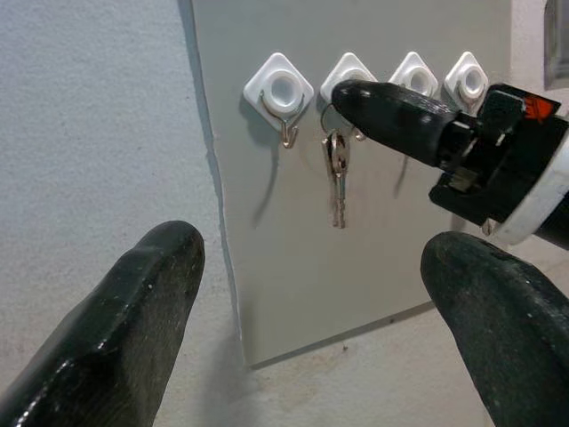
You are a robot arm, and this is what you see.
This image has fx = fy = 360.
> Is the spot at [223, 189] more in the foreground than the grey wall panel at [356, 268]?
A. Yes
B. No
A
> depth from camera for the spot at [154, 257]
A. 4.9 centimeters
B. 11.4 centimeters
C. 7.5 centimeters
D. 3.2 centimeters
C
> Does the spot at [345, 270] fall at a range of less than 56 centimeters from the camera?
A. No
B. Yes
B
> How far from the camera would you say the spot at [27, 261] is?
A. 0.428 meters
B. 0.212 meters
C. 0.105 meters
B
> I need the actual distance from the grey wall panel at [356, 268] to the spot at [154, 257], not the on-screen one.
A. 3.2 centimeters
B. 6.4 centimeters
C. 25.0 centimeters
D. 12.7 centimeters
C
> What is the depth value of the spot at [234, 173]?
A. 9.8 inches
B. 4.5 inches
A
